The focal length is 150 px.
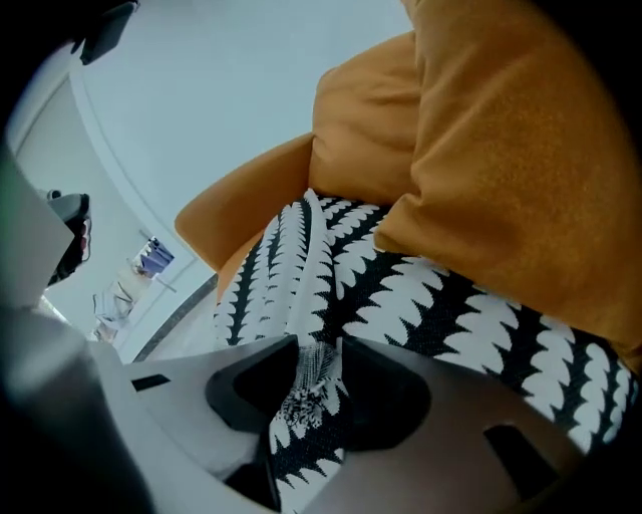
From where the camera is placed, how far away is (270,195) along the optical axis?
373 mm

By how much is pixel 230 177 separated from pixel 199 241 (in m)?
0.177

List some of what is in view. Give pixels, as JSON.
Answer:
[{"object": "cushion", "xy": [502, 151]}, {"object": "blanket", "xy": [420, 301]}]

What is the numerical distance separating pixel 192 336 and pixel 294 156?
119.0 centimetres

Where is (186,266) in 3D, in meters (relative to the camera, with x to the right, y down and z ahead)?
(-0.901, 0.069, 0.811)

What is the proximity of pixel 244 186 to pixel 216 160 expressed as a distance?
69.9 centimetres

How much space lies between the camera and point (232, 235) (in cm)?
36.0

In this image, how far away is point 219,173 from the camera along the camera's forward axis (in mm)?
743

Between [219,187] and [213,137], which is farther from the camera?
[213,137]

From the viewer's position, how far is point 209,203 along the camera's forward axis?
299mm

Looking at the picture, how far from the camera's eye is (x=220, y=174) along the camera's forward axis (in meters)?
0.749

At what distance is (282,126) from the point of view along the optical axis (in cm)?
80.3

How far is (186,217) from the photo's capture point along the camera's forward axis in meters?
0.280

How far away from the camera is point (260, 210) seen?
0.376 metres

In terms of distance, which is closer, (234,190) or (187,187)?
(234,190)

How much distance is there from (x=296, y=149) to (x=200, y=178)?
2.441 ft

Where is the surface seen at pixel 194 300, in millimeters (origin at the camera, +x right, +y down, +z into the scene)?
(-946, 331, 909)

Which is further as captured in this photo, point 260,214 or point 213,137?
point 213,137
